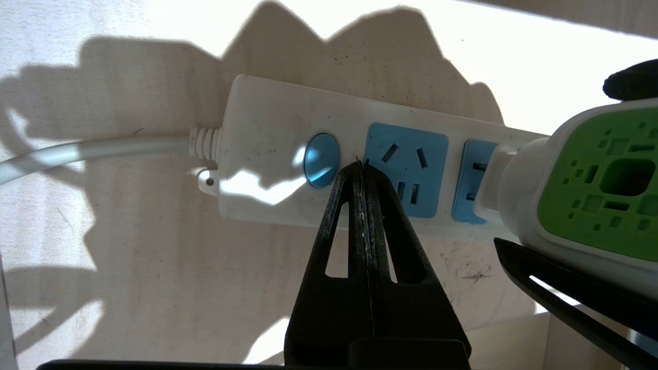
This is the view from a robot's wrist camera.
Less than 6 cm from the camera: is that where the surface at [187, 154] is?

No

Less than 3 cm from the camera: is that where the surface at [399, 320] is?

No

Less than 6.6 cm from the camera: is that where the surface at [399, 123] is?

No

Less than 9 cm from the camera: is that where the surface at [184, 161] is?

No

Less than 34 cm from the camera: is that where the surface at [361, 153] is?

Yes

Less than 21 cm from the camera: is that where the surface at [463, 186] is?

Yes

